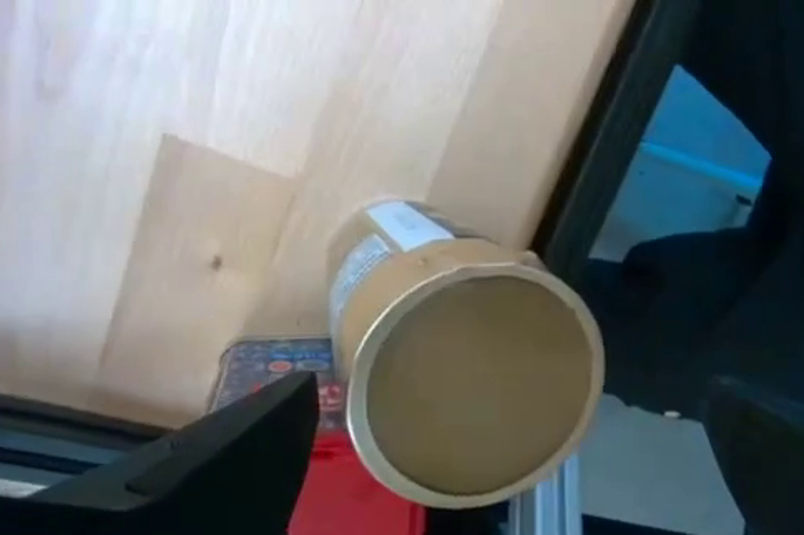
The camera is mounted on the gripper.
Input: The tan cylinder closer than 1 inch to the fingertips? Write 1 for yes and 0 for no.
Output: 1
